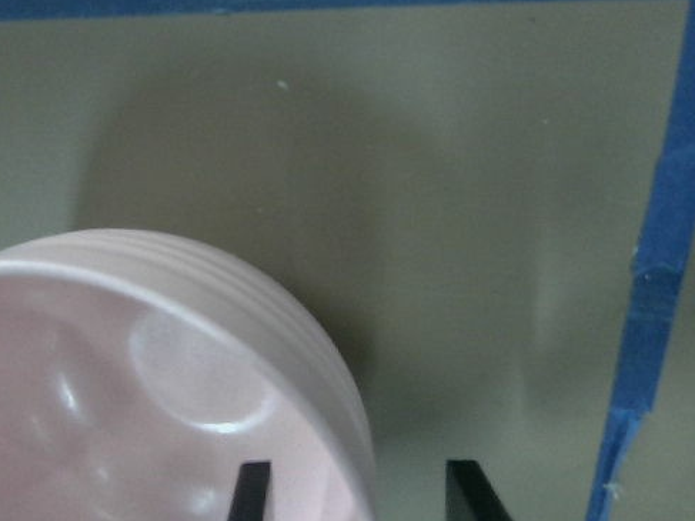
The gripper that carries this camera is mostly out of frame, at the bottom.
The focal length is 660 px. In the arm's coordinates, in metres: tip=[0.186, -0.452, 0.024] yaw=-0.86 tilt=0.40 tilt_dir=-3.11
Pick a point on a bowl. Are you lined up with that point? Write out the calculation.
Bowl: at (70, 390)
Spot straight below the gripper: (359, 502)
Offset right in the image ≈ -0.089 m
Offset up in the image ≈ 0.009 m
Image right, in the arm's axes = (cos(yaw), sin(yaw)) = (cos(-0.86), sin(-0.86)) = (0.652, -0.758)
Image up, in the arm's axes = (-sin(yaw), cos(yaw)) = (0.758, 0.652)
Move = offset right × image right + offset up × image up = -0.089 × (0.652, -0.758) + 0.009 × (0.758, 0.652) = (-0.051, 0.073) m
Goal = tip + move = (0.186, -0.452) + (-0.051, 0.073) = (0.135, -0.379) m
Length of the move = √((-0.051)² + 0.073²) = 0.089 m
Lined up (within 0.02 m)? 0.089 ≥ 0.02, so no
